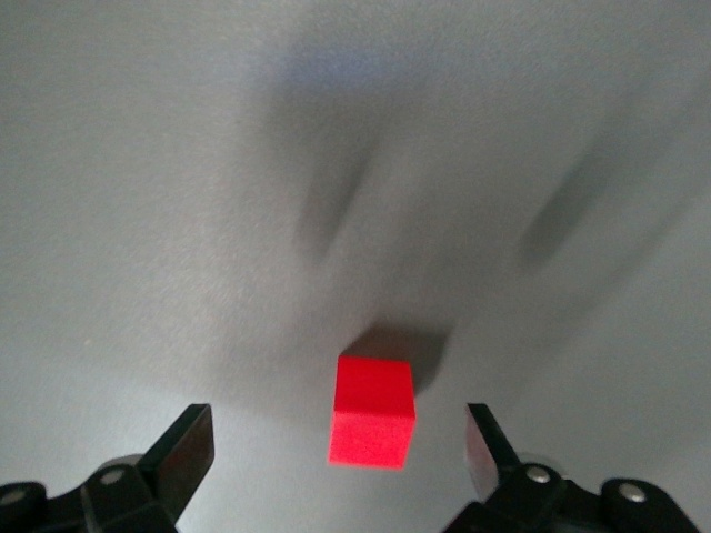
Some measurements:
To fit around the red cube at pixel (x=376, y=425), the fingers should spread 34mm.
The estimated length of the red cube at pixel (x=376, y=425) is 49mm.
